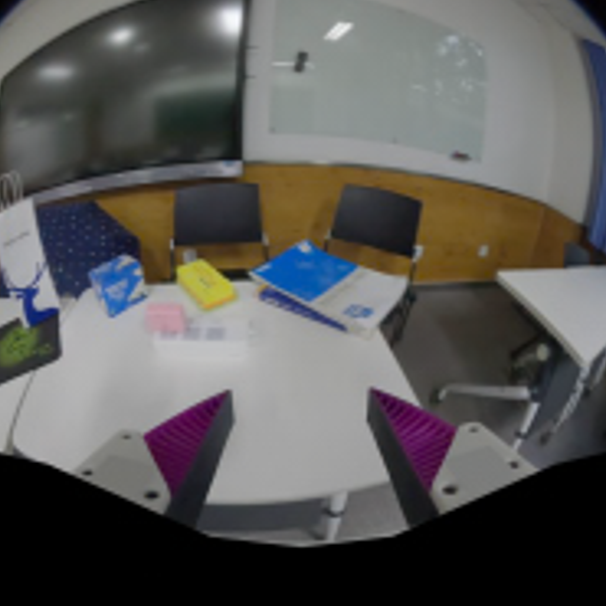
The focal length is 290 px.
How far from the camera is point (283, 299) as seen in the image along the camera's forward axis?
0.608 metres

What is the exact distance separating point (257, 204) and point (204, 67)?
0.789 metres

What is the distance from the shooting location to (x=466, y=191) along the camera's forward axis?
1724mm

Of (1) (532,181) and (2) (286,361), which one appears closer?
(2) (286,361)

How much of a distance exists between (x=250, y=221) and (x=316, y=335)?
0.941 meters

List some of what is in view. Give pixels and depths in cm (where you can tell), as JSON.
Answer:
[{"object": "counter", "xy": [263, 381], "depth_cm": 44.7}, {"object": "blue book", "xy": [306, 276], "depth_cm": 66.7}, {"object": "yellow packet", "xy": [208, 286], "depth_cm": 59.1}, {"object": "smooth whiteboard", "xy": [427, 70], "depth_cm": 117.7}, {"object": "dark screen", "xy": [126, 93], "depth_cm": 92.2}, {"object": "wood-toned wall band", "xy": [476, 211]}]

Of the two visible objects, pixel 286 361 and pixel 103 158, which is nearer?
pixel 286 361

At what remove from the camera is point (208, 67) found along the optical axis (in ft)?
3.156

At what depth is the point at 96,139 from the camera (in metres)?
1.019

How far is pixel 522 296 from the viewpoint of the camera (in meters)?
0.736

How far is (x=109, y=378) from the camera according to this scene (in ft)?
1.313

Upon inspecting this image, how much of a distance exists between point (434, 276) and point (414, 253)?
948 mm

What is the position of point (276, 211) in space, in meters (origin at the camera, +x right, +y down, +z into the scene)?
(-0.152, -0.528, 1.594)

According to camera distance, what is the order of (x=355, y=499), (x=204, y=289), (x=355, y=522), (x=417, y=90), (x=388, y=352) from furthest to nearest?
(x=417, y=90)
(x=355, y=499)
(x=355, y=522)
(x=204, y=289)
(x=388, y=352)

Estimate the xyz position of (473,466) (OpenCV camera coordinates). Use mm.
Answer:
(58, 58, 73)

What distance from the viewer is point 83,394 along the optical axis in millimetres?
358

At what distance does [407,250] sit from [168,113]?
139.0 cm

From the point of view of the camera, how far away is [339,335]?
0.549 m
